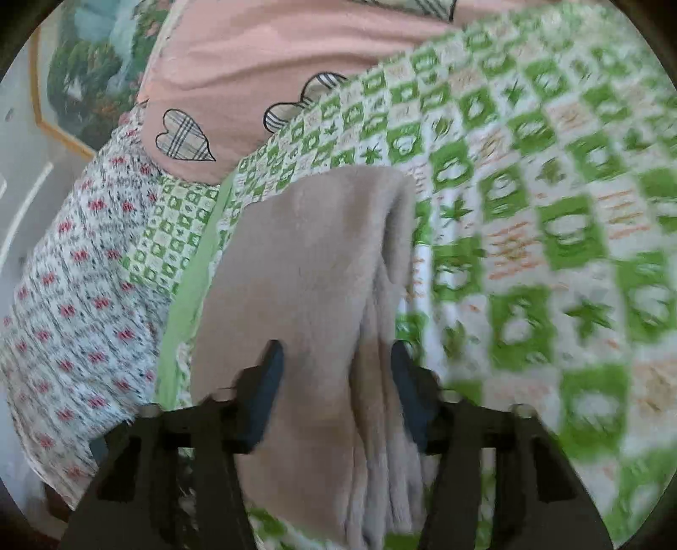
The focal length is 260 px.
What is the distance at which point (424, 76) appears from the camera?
0.770ft

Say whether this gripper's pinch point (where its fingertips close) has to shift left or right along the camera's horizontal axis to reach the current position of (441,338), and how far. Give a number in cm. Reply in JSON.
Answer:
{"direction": "right", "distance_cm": 6.2}

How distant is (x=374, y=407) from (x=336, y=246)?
95 millimetres

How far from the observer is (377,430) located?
0.104m

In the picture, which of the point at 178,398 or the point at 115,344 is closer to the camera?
the point at 178,398

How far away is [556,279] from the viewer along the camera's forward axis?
0.100 metres

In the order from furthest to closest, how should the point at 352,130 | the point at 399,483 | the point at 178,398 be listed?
the point at 178,398 → the point at 352,130 → the point at 399,483

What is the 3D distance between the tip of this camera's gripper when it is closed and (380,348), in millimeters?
22

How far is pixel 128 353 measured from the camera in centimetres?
51.5

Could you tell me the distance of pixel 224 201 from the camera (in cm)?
57.7

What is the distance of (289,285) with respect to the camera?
17.0 centimetres

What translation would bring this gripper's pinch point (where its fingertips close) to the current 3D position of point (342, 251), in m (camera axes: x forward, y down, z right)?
(0.024, -0.054, 0.003)

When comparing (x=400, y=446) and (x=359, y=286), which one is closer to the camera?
(x=400, y=446)

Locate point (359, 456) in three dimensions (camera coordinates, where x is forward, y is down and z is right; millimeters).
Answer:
(100, 80, 11)

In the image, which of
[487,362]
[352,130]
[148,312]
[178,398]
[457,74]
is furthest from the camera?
[148,312]

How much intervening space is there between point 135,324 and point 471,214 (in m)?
0.777

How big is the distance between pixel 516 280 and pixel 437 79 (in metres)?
0.252

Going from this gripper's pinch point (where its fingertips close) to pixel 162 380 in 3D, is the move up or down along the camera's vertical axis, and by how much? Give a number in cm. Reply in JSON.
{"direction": "down", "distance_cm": 18.9}

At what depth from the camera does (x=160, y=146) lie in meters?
0.539

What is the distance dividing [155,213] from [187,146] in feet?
0.740

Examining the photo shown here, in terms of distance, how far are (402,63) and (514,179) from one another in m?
0.261

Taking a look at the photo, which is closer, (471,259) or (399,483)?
(399,483)

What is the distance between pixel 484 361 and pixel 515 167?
0.136 metres

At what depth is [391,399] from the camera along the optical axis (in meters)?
0.112

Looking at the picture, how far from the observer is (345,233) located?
15.9 cm

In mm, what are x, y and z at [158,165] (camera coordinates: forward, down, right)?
(619, -363, -556)

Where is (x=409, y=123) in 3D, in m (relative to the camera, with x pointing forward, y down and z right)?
(0.228, -0.164, 0.076)
